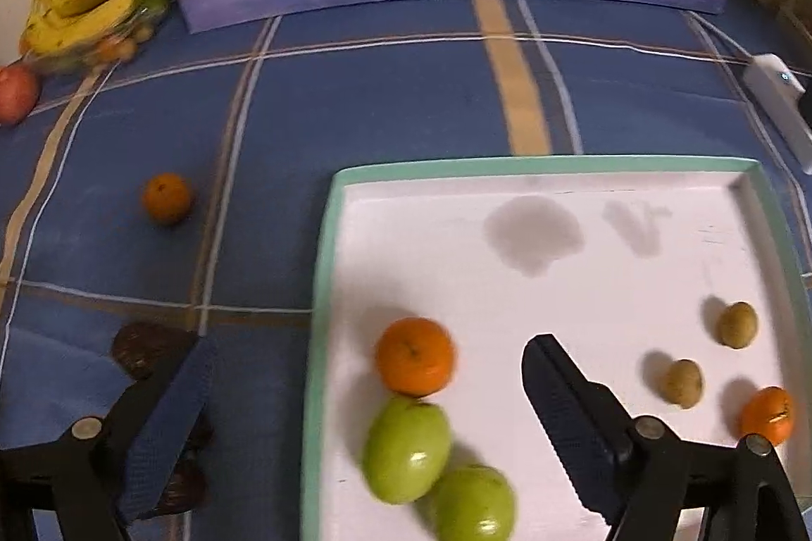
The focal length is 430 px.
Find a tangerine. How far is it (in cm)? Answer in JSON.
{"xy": [415, 356], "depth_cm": 18.3}
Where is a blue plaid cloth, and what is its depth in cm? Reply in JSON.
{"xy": [254, 111], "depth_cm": 31.8}
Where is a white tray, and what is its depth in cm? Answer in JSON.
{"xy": [622, 258], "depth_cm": 21.8}
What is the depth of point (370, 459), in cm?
16.3
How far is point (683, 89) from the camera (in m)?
0.271
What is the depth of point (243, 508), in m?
0.185
